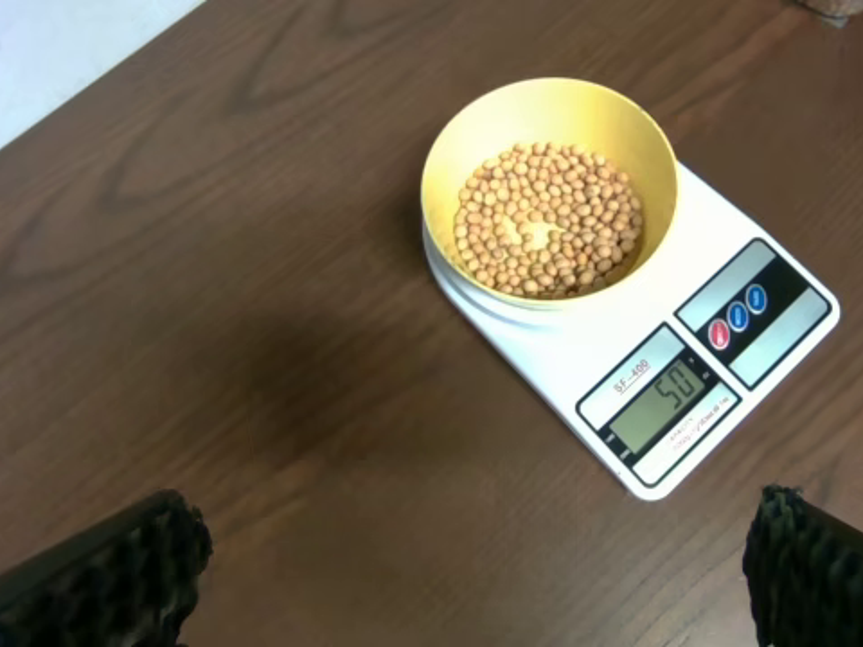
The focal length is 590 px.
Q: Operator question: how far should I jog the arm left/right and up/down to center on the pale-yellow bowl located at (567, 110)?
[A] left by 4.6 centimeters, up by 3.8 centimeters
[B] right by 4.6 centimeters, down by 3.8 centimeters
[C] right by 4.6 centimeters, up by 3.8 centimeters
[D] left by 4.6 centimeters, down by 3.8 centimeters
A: C
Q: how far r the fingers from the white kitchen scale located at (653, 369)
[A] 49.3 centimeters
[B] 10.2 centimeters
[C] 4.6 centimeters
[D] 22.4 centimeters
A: D
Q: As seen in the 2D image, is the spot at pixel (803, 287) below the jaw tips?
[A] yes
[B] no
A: B
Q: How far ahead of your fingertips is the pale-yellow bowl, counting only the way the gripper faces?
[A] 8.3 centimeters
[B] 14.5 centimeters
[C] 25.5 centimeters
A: C
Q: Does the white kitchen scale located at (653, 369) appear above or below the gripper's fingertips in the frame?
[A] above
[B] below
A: A
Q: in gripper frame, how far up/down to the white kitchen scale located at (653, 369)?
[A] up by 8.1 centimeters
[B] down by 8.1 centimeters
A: B
